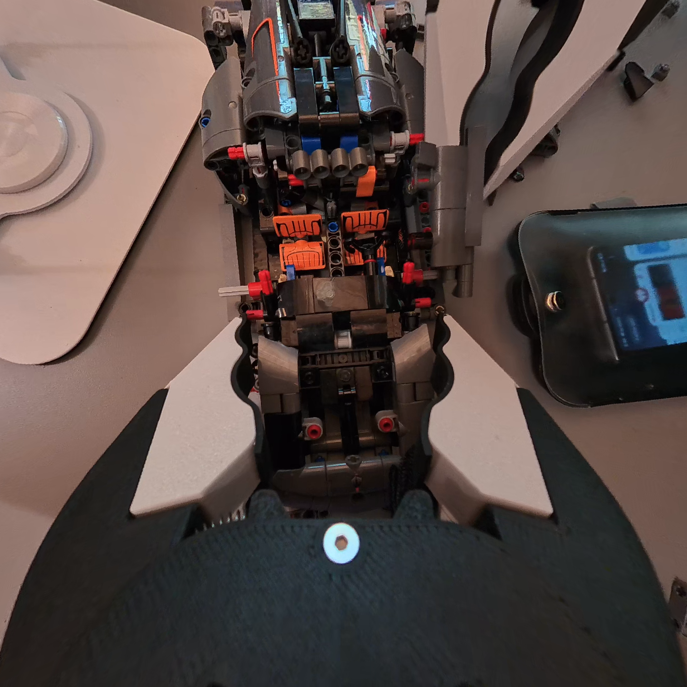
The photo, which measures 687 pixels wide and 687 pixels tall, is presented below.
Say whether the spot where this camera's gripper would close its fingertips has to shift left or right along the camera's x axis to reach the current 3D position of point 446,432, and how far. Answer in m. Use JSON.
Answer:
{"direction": "right", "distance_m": 0.026}

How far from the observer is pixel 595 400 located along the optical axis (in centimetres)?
15.5

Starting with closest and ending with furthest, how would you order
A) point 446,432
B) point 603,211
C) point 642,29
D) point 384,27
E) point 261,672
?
point 261,672
point 446,432
point 642,29
point 384,27
point 603,211

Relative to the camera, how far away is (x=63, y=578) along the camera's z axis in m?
0.048

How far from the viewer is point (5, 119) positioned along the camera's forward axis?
0.166 meters

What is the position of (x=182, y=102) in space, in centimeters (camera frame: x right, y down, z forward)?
(-10.1, -15.1, 18.1)

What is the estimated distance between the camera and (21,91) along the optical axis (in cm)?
17.2

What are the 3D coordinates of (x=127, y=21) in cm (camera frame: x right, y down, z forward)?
(-14.0, -20.9, 18.7)

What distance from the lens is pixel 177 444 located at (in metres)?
0.070

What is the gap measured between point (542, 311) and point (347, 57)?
0.149 meters

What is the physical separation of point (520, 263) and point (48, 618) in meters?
0.223

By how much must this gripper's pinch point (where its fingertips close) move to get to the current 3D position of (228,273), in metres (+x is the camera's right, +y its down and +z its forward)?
(-0.063, -0.023, 0.006)

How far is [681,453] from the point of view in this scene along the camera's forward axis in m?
0.165

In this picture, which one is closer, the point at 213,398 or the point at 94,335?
the point at 213,398

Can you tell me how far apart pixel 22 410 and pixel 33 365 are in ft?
0.081

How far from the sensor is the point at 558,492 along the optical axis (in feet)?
0.198

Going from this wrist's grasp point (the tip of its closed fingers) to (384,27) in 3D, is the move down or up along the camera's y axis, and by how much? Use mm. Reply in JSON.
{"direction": "up", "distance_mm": 147}

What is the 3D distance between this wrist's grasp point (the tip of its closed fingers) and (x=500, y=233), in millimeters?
114

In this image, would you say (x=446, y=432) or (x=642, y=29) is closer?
(x=446, y=432)

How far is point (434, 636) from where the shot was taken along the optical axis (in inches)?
1.56

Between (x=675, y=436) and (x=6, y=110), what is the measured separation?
1.409 feet

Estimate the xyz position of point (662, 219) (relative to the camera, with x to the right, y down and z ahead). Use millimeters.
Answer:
(188, -73, 170)

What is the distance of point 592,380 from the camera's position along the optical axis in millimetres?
154

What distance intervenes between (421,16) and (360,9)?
0.118 m

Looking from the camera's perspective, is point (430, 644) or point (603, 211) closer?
point (430, 644)

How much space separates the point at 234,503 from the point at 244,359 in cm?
4.6

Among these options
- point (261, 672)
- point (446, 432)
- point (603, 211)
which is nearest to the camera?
point (261, 672)
